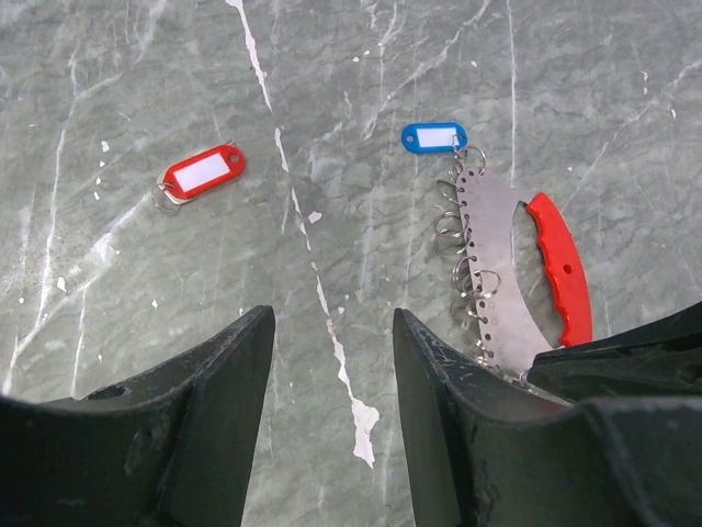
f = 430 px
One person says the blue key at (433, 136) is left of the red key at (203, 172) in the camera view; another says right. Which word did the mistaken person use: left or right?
Left.

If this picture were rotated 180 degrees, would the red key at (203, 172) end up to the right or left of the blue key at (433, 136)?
Right.

